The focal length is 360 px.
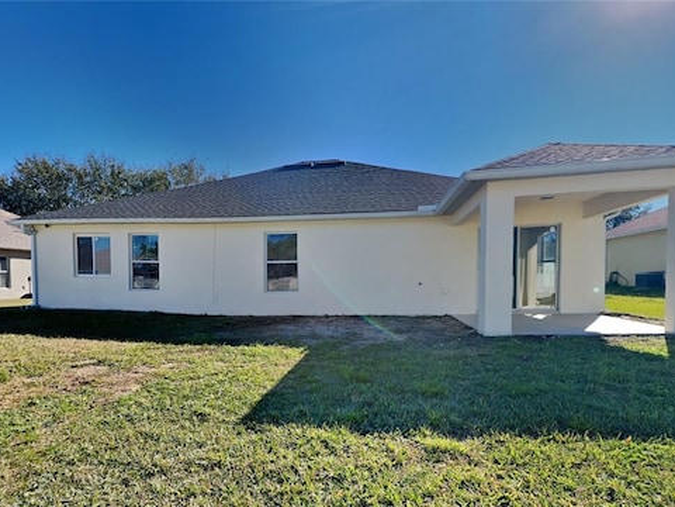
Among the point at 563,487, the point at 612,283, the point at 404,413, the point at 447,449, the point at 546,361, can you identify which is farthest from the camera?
the point at 612,283

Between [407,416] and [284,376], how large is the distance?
61.5 inches

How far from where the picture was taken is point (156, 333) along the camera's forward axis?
663cm

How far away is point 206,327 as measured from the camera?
23.9 feet

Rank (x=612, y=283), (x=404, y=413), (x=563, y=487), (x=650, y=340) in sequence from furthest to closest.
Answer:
(x=612, y=283), (x=650, y=340), (x=404, y=413), (x=563, y=487)

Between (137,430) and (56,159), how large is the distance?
30.0 m

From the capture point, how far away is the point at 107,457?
7.57 feet

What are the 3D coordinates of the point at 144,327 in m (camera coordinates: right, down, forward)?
(-4.04, 1.53, 7.19)

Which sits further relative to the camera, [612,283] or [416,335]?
[612,283]

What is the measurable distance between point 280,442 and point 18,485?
5.15ft

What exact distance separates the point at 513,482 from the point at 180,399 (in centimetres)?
278

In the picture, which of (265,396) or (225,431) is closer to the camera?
(225,431)

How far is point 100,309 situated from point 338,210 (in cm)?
697

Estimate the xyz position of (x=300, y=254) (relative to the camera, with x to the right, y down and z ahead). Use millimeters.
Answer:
(-985, 16, 9037)

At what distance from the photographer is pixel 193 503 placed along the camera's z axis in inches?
74.1

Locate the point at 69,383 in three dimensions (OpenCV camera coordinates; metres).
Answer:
(-2.96, 1.43, 3.75)

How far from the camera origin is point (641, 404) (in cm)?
333

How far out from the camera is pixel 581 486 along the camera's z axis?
2.14 meters

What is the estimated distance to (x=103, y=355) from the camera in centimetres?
492

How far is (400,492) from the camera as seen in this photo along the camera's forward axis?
6.70ft

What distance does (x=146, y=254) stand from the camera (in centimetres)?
934

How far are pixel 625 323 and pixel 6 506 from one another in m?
9.23

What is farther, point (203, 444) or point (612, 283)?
point (612, 283)
